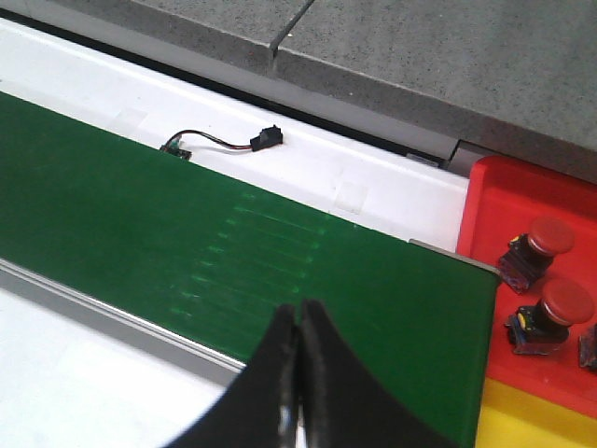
**Question:** What is the forward (approach-axis) distance from the jaw tips to the red button at (x=566, y=301), in cm? Roughly is fine.
**Answer:** about 21 cm

**Question:** Estimate how far the red button at (x=566, y=301) sits to the left or right of the gripper tips. Measure in cm. Roughly is fine.
**Answer:** right 20 cm

**Question:** The green conveyor belt at (x=181, y=245) within 47 cm of the fingers' ends? Return a boolean.
**Answer:** true

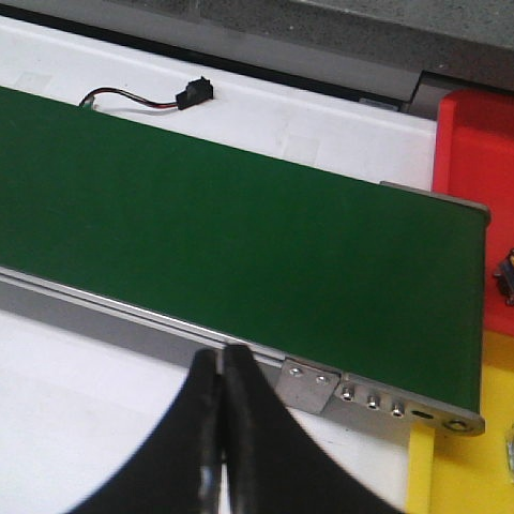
**Question:** What is the forward (approach-axis) distance from the jaw tips to the yellow tray at (x=458, y=473), in cm? Roughly is fine.
**Answer:** about 17 cm

**Question:** Estimate how far the yellow tray at (x=458, y=473) sits to the left or right of the gripper tips. Measure in cm. Roughly is fine.
**Answer:** right 15 cm

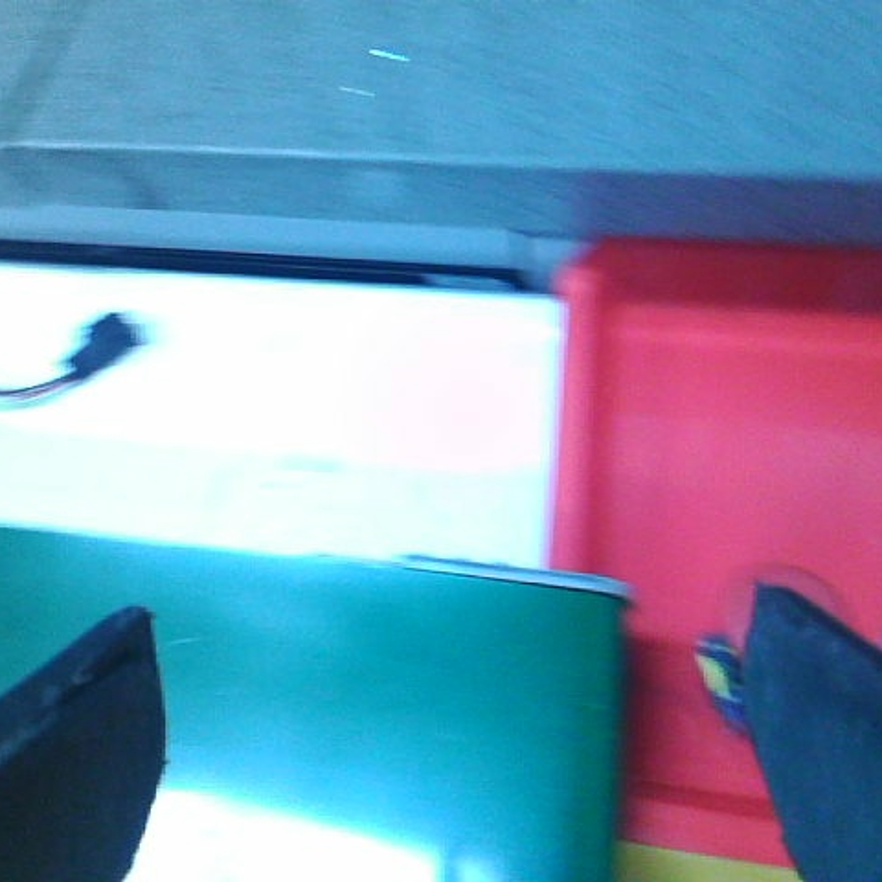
**Question:** What is the forward (approach-axis) distance from the jaw tips to the red tray at (x=814, y=408), in cm? Roughly is fine.
**Answer:** about 28 cm

**Question:** Estimate how far the red tray at (x=814, y=408) sits to the left or right of the gripper tips. Measure in cm. Roughly is fine.
**Answer:** right 16 cm

